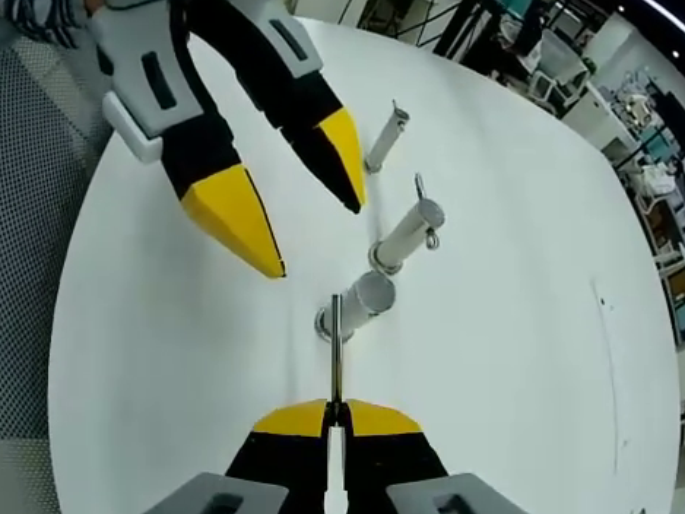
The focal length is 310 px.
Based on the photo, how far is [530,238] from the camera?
305mm

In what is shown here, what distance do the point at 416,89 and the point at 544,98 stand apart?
7.563 feet

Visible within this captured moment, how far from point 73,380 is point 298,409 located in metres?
0.15

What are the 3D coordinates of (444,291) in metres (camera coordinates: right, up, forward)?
(0.080, -0.026, 0.231)

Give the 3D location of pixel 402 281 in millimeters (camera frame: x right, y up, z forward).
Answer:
(44, -17, 221)

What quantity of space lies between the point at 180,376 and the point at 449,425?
0.580ft

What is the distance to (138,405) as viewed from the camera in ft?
0.43

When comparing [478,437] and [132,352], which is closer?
[132,352]

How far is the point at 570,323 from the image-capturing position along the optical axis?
27.2 cm

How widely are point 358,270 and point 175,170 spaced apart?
0.15 metres

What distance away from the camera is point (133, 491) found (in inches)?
4.12

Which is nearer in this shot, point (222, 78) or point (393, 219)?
point (393, 219)

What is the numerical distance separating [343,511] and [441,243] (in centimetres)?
21.4

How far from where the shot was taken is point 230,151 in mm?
97

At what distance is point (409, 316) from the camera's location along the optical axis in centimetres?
21.1

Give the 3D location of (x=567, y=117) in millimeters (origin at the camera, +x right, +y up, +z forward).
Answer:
(2365, 1452, 2336)

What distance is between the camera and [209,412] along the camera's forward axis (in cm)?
14.4

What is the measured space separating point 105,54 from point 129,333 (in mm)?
148

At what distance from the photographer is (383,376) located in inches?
7.30

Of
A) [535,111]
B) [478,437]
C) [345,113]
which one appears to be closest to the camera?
[345,113]

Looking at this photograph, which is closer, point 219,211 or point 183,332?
point 219,211

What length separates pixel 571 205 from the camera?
1.296 ft

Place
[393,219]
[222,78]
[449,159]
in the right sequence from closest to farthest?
[393,219], [222,78], [449,159]
